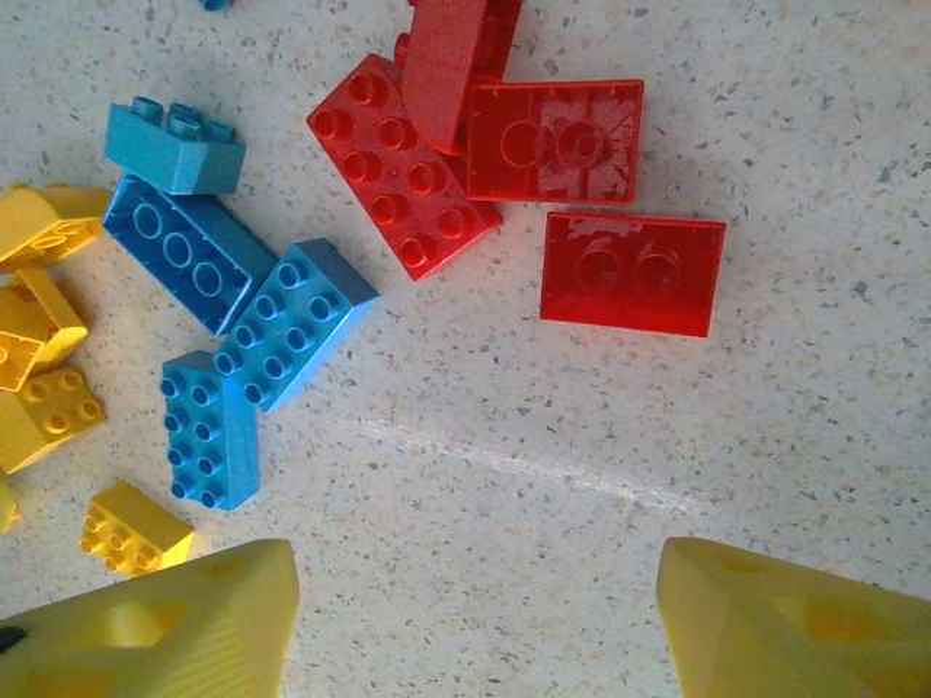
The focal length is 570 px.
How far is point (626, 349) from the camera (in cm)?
19.0
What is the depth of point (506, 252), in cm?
19.3
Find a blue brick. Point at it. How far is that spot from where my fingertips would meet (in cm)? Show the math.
Where the fingertips would meet: at (476, 566), depth ≈ 9.3 cm
Blue brick: at (309, 304), depth ≈ 19.6 cm
Ahead = object depth - fingertip depth = 19.6 - 9.3 = 10.3 cm
Right of the fingertips ≈ -5.6 cm
Down from the fingertips ≈ -5.2 cm
Total distance = √(ahead² + right² + down²) = √(10.3² + (-5.6)² + (-5.2)²) = 12.8 cm
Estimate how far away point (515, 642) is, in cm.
23.9
